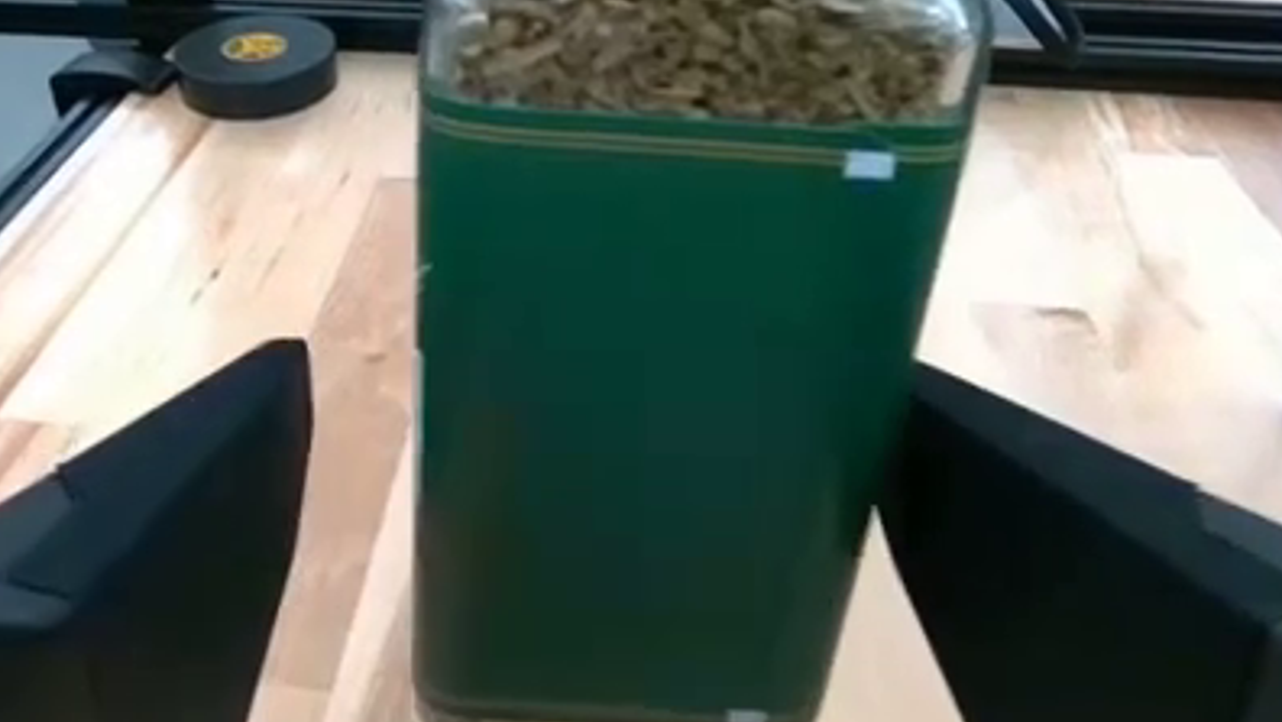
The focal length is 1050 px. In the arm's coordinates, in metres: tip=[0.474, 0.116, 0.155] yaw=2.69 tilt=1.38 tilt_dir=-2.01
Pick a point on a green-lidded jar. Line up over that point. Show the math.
Green-lidded jar: at (707, 40)
Where the gripper would land: (593, 393)
Offset right in the picture ~ 0.007 m
Offset up in the picture ~ -0.013 m (as if seen from straight overhead; perspective puts the point's pixel above the landing spot)
Picture right, in the arm's axes = (cos(yaw), sin(yaw)) = (cos(2.69), sin(2.69)) = (-0.900, 0.436)
Picture up, in the arm's axes = (-sin(yaw), cos(yaw)) = (-0.436, -0.900)
Move = offset right * picture right + offset up * picture up = 0.007 * (-0.900, 0.436) + (-0.013) * (-0.436, -0.900) = (-0.001, 0.015) m
New position = tip + move = (0.474, 0.116) + (-0.001, 0.015) = (0.473, 0.131) m
Length of the move = sqrt((-0.001)**2 + 0.015**2) = 0.015 m
Lined up already (within 0.02 m)? 0.015 < 0.02, so yes
